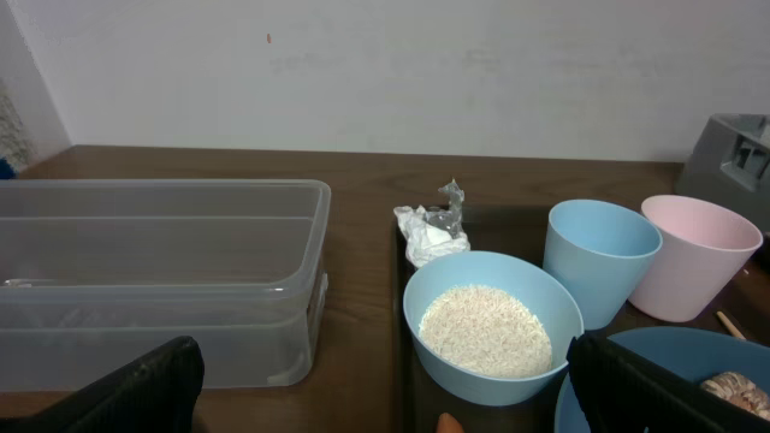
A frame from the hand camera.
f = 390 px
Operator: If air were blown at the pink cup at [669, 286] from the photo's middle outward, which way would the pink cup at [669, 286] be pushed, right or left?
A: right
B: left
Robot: A
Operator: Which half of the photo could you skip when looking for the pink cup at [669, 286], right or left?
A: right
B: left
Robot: B
